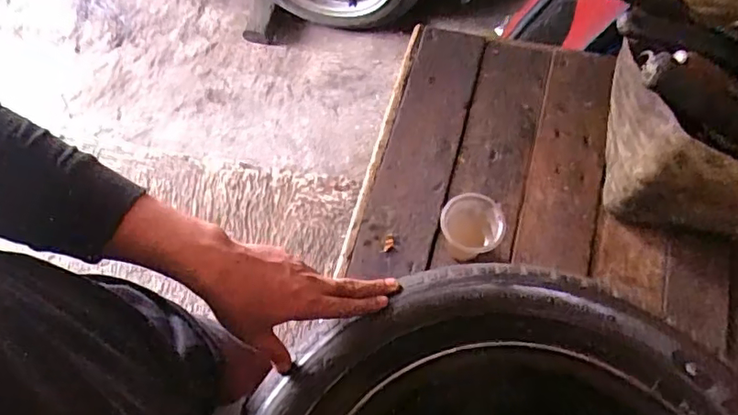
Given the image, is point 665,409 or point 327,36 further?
point 327,36

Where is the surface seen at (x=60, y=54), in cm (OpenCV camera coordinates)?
(-100.1, -49.7, 176.1)

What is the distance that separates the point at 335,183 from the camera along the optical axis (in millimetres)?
1470

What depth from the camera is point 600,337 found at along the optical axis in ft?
1.702

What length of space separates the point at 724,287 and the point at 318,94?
4.115ft

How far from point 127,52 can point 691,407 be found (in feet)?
5.803

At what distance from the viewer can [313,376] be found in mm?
510

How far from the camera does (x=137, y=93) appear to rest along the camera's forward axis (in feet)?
5.732

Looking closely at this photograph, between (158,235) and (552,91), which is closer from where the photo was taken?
(158,235)

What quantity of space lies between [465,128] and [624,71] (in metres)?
0.216

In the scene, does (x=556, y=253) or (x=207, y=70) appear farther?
(x=207, y=70)

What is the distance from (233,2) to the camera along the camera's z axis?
1.919 meters

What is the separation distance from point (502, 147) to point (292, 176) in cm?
79.3

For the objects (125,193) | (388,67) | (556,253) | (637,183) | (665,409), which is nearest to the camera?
(125,193)

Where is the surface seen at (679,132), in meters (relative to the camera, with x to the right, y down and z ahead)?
(0.306, -0.075, 0.572)

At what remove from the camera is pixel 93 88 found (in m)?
1.657

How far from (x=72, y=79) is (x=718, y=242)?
5.810 feet

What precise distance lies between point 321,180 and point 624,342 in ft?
3.439

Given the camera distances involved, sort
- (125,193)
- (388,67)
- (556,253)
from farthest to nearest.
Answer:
(388,67)
(556,253)
(125,193)

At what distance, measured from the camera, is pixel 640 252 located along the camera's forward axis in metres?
0.722

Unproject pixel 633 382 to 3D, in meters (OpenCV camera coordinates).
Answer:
(0.230, 0.152, 0.506)

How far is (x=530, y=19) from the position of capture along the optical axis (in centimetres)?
134.0

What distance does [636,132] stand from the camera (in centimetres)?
63.2
